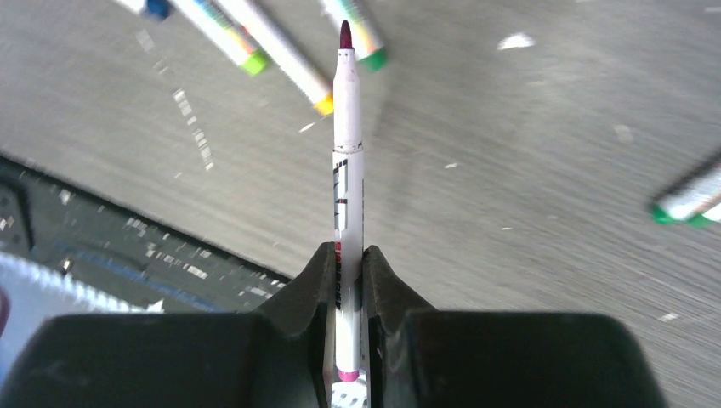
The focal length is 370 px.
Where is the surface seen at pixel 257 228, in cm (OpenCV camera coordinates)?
(-6.6, 1.3, 24.6)

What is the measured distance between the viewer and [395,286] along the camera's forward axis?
9.8 cm

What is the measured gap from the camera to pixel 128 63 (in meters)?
0.20

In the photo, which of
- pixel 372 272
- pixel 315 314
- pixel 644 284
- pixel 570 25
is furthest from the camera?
pixel 644 284

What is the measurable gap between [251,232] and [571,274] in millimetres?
201

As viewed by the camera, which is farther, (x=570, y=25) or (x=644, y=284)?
(x=644, y=284)

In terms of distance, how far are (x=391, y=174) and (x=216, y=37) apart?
10.9 cm

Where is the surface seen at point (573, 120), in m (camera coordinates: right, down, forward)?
(0.099, -0.040, 0.166)

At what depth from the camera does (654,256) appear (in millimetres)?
193

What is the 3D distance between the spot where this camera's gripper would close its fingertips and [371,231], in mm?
78

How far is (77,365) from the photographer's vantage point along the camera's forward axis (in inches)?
1.24

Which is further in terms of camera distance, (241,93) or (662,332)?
(662,332)

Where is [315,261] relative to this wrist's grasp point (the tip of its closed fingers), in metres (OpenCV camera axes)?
(-0.010, -0.001, -0.028)

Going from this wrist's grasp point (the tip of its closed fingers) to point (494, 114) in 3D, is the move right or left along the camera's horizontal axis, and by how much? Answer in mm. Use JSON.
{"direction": "right", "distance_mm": 68}

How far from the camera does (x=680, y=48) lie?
5.63 inches

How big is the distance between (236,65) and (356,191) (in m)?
0.11

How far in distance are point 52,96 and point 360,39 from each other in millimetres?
200

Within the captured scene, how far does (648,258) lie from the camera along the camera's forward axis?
0.640ft

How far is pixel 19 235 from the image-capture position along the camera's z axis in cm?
30.1

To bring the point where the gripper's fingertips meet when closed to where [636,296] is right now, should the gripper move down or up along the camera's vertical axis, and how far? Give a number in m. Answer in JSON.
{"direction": "down", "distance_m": 0.032}

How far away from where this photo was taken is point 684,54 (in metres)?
0.14

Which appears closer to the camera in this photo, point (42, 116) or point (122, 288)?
point (42, 116)

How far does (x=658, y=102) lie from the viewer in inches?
6.09

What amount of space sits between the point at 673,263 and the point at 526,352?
0.22 metres

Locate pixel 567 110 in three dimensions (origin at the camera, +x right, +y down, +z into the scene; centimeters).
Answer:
(9.5, -4.4, 16.4)

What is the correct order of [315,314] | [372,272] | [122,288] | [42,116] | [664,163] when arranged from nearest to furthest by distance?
[315,314]
[372,272]
[664,163]
[42,116]
[122,288]

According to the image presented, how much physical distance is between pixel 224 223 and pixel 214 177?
35 mm
